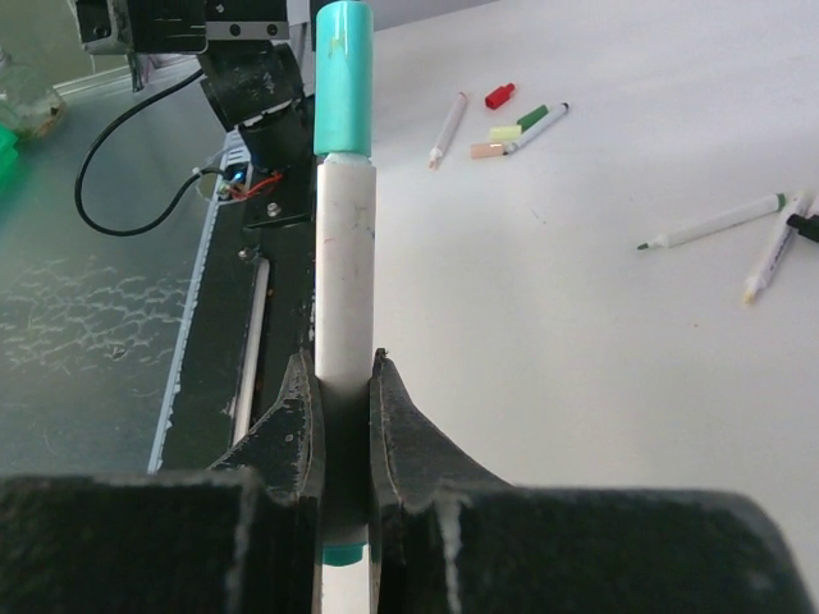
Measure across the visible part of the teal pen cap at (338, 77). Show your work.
True size ≈ 1.1 cm
Endpoints: (316, 77), (371, 78)
Size in the image = √((371 - 316)² + (78 - 77)²) = 55 px
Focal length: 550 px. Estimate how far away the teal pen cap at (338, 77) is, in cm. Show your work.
Distance = focal length × true size / size in the image = 550 × 1.1 / 55 = 11.0 cm
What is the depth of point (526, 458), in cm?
35.6
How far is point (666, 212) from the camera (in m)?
0.438
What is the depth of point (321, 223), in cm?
11.8
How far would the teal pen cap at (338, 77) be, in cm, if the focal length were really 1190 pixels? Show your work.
Distance = focal length × true size / size in the image = 1190 × 1.1 / 55 = 23.8 cm
